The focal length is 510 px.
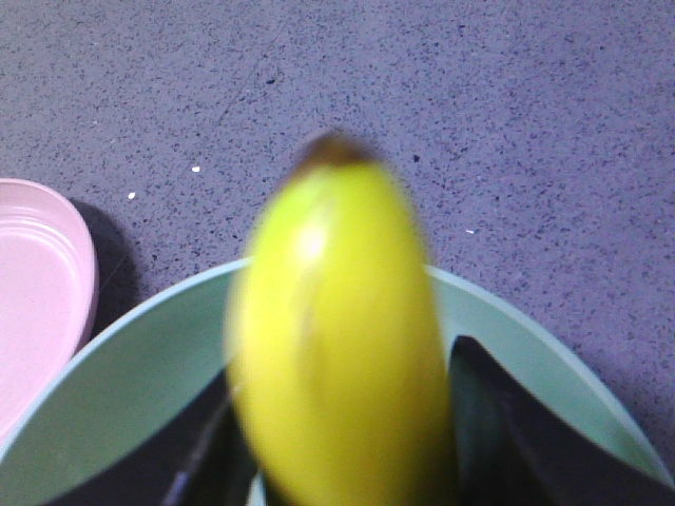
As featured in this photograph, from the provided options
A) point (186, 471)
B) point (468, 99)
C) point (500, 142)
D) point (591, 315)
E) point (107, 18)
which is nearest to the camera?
point (186, 471)

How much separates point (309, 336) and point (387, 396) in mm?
16

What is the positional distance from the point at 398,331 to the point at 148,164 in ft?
0.995

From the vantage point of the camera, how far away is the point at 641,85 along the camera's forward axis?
312 mm

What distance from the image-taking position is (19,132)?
38.8cm

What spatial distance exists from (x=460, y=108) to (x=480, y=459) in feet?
0.892

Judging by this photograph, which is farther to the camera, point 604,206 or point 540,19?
point 540,19

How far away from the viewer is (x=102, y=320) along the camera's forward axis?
287mm

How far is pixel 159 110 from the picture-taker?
0.374 meters

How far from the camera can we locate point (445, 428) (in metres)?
0.093

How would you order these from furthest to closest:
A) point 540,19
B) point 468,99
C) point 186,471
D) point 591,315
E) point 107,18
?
point 107,18 > point 540,19 > point 468,99 > point 591,315 > point 186,471

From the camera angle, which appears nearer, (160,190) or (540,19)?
(160,190)

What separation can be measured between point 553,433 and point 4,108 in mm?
463

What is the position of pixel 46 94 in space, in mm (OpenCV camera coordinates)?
(-230, -116, 407)

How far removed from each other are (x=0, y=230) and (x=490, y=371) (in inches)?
13.22

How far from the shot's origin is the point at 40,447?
170 millimetres

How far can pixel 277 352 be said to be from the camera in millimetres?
84

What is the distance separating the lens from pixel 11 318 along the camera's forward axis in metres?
0.296

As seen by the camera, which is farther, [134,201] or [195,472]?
[134,201]

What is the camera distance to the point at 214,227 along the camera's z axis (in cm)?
30.9

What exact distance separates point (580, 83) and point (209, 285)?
0.265 metres

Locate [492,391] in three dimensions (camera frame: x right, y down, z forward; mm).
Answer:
(26, 26, 89)

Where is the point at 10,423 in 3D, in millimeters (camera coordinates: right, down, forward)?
(-167, 91, 262)
